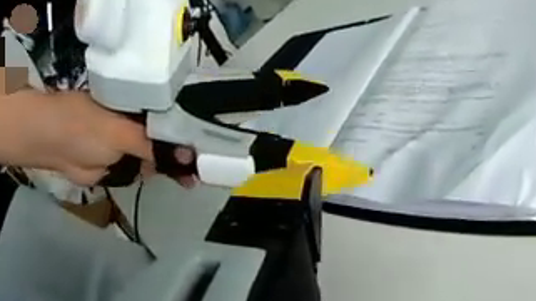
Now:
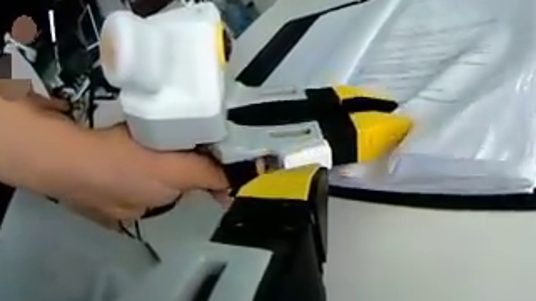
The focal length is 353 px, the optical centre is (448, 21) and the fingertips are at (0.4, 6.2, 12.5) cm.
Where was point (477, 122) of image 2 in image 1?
[484, 151]
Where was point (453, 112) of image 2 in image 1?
[460, 141]
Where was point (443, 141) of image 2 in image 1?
[450, 167]
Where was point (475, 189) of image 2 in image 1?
[482, 215]
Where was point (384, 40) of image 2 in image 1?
[393, 63]
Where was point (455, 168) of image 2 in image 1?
[462, 194]
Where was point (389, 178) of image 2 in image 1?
[399, 200]
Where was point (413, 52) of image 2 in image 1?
[421, 76]
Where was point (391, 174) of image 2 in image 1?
[400, 197]
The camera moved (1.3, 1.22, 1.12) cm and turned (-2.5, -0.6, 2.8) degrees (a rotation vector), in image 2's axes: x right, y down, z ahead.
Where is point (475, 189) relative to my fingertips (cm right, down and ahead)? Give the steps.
Same point in image 1: (482, 215)
Lens distortion: too large to triangulate
Estimated depth ~ 18.2 cm
Right of the camera ~ 1.5 cm
Down from the camera ~ 9.5 cm
From the fingertips = (right, down, depth) - fingertips = (1.5, 9.5, 18.2) - (0.4, 6.2, 12.5) = (1.1, 3.3, 5.7) cm
Between the fingers? no
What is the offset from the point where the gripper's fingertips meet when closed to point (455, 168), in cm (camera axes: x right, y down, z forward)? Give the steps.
Same point in image 1: (462, 194)
Lens distortion: too large to triangulate
Estimated depth ~ 18.5 cm
Right of the camera ~ 0.4 cm
Down from the camera ~ 8.2 cm
From the fingertips = (right, down, depth) - fingertips = (0.4, 8.2, 18.5) - (0.4, 6.2, 12.5) = (0.0, 2.0, 6.0) cm
Between the fingers? no
